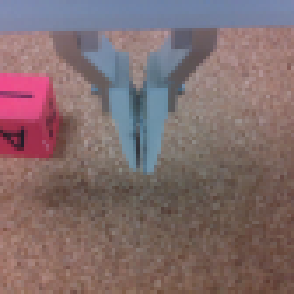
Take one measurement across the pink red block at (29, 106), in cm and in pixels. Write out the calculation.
True size ≈ 4.6 cm
Edges: (29, 75), (29, 155)
Size in the image = 155 − 75 = 80 px
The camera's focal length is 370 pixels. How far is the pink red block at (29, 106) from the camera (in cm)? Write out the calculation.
Depth = focal length × true size ÷ size in the image = 370 × 4.6 ÷ 80 = 21.3 cm
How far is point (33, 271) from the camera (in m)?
0.181
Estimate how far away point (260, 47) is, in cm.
29.3
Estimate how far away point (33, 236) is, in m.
0.192
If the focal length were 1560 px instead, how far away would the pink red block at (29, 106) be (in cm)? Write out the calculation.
Depth = focal length × true size ÷ size in the image = 1560 × 4.6 ÷ 80 = 89.7 cm
